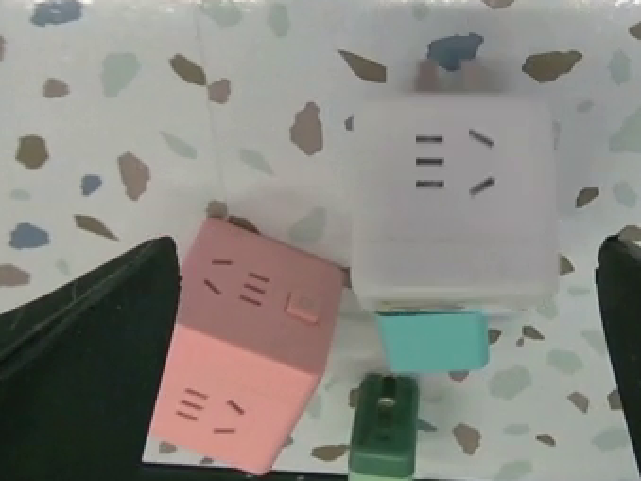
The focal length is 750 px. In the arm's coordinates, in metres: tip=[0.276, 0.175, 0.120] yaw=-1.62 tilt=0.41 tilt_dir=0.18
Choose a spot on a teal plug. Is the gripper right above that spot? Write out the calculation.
Teal plug: at (433, 341)
Where the gripper would land: (412, 115)
Error right in the image ≈ 0.008 m
Error up in the image ≈ -0.099 m
Image right, in the arm's axes = (cos(yaw), sin(yaw)) = (cos(-1.62), sin(-1.62)) = (-0.049, -0.999)
Image up, in the arm's axes = (-sin(yaw), cos(yaw)) = (0.999, -0.049)
Move = error right × image right + error up × image up = 0.008 × (-0.049, -0.999) + (-0.099) × (0.999, -0.049) = (-0.099, -0.003) m
Goal = tip + move = (0.276, 0.175) + (-0.099, -0.003) = (0.177, 0.172) m
Distance to move = √((-0.099)² + (-0.003)²) = 0.099 m
Lined up (within 0.02 m)? 0.099 ≥ 0.02, so no
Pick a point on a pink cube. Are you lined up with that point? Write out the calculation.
Pink cube: at (246, 343)
Where the gripper would land: (412, 115)
Error right in the image ≈ -0.053 m
Error up in the image ≈ -0.080 m
Image right, in the arm's axes = (cos(yaw), sin(yaw)) = (cos(-1.62), sin(-1.62)) = (-0.049, -0.999)
Image up, in the arm's axes = (-sin(yaw), cos(yaw)) = (0.999, -0.049)
Move = error right × image right + error up × image up = -0.053 × (-0.049, -0.999) + (-0.080) × (0.999, -0.049) = (-0.077, 0.057) m
Goal = tip + move = (0.276, 0.175) + (-0.077, 0.057) = (0.199, 0.232) m
Distance to move = √((-0.077)² + 0.057²) = 0.096 m
Lined up (within 0.02 m)? 0.096 ≥ 0.02, so no
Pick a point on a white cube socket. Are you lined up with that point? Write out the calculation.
White cube socket: at (454, 199)
Where the gripper would land: (412, 115)
Error right in the image ≈ 0.013 m
Error up in the image ≈ -0.020 m
Image right, in the arm's axes = (cos(yaw), sin(yaw)) = (cos(-1.62), sin(-1.62)) = (-0.049, -0.999)
Image up, in the arm's axes = (-sin(yaw), cos(yaw)) = (0.999, -0.049)
Move = error right × image right + error up × image up = 0.013 × (-0.049, -0.999) + (-0.020) × (0.999, -0.049) = (-0.021, -0.012) m
Goal = tip + move = (0.276, 0.175) + (-0.021, -0.012) = (0.255, 0.163) m
Distance to move = √((-0.021)² + (-0.012)²) = 0.024 m
Lined up (within 0.02 m)? 0.024 ≥ 0.02, so no
